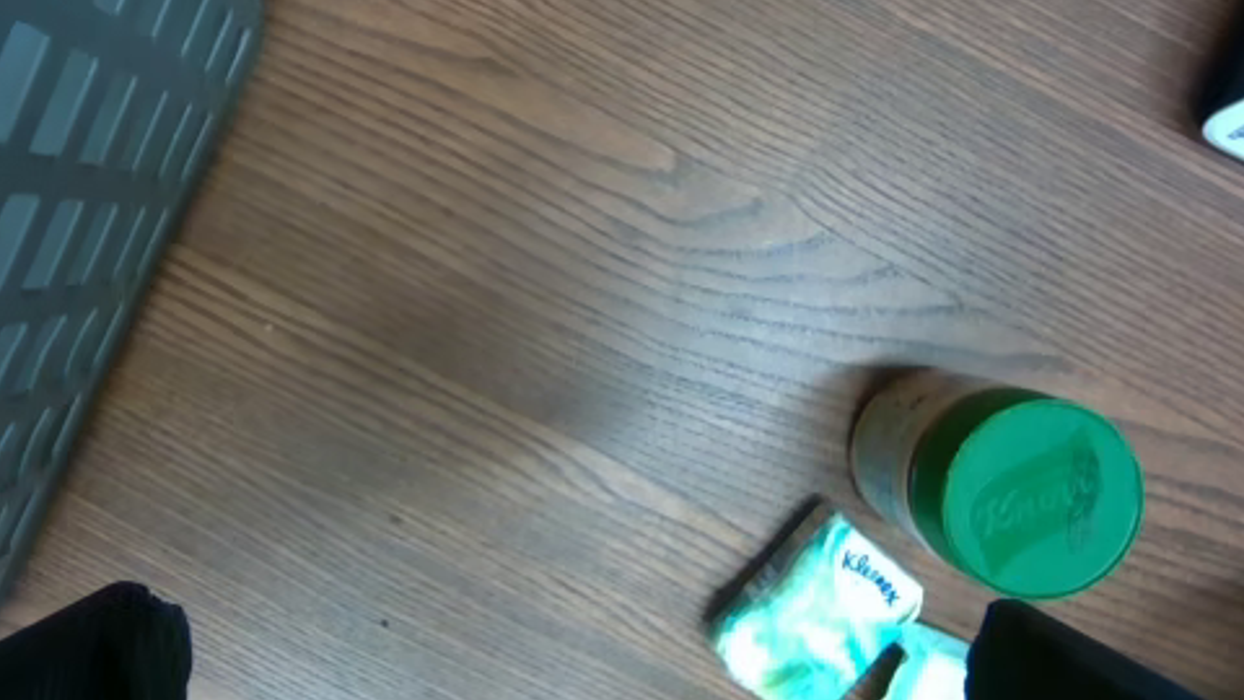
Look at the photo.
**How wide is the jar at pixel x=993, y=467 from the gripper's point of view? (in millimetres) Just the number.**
59

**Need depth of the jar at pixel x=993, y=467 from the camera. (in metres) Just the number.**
0.263

